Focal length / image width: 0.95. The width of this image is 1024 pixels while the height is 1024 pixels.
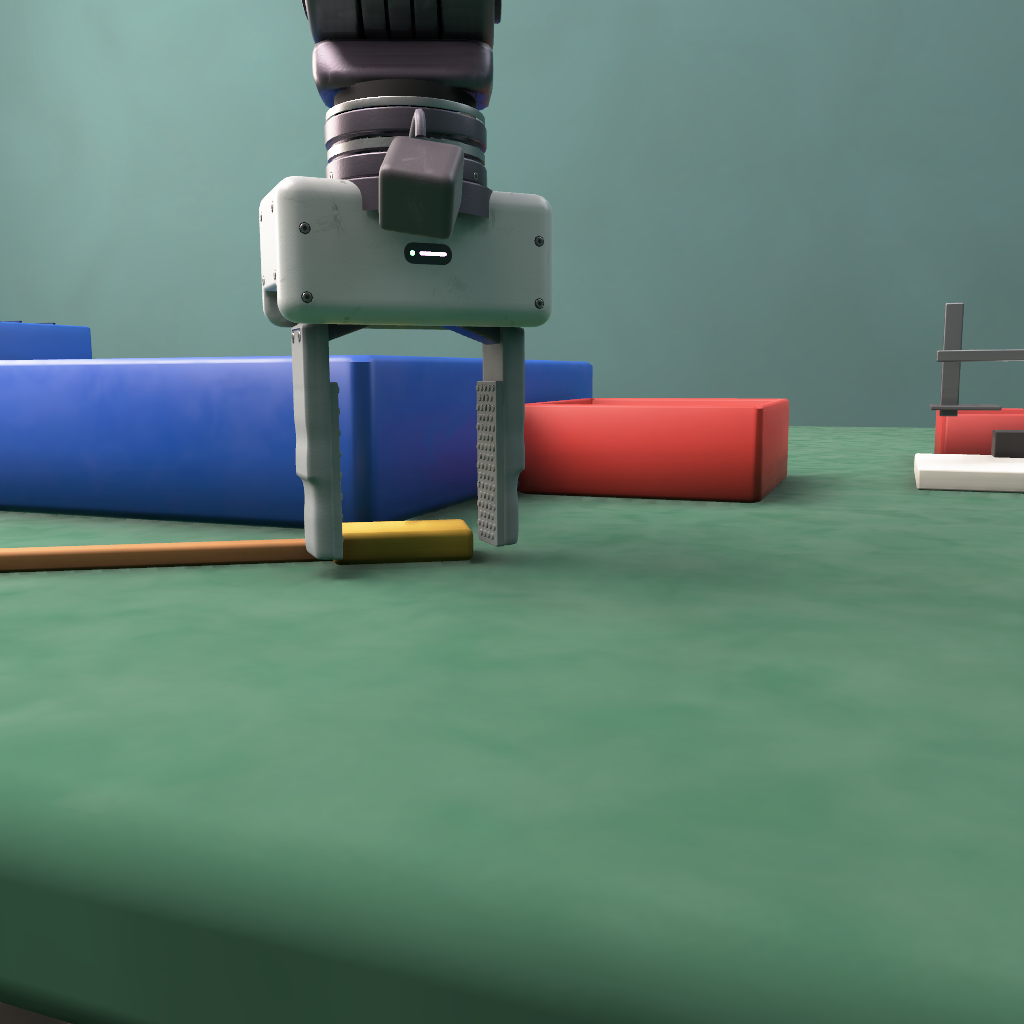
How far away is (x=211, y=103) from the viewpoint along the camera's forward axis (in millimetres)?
2088

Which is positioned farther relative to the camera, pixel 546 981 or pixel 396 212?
pixel 396 212

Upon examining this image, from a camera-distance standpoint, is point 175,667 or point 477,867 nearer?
point 477,867

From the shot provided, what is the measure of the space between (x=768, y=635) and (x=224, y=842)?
0.597 ft

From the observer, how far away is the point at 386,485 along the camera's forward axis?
50.8 centimetres

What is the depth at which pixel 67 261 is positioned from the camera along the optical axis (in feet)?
7.503

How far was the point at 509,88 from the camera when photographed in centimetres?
184.7

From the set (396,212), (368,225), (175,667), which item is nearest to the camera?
(175,667)

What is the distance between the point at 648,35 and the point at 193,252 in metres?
1.068

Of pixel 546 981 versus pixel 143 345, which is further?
pixel 143 345

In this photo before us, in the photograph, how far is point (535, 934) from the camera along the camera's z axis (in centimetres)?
15.0

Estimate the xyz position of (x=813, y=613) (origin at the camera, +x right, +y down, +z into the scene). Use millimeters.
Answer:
(101, 34, 327)

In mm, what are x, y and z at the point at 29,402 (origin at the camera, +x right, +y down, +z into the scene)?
(-278, -63, 564)

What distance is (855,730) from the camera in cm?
22.0

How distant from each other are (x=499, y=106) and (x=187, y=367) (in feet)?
4.970

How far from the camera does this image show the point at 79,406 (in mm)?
551

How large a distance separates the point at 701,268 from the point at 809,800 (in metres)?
1.678

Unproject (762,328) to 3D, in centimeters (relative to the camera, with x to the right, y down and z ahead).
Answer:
(44.5, -32.6, 173.8)

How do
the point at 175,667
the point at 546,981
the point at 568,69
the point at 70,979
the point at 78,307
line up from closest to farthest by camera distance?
the point at 546,981 < the point at 70,979 < the point at 175,667 < the point at 568,69 < the point at 78,307

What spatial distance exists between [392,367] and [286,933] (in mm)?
375

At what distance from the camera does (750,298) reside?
5.704 ft

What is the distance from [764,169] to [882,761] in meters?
1.672

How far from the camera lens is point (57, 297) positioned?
2312 mm
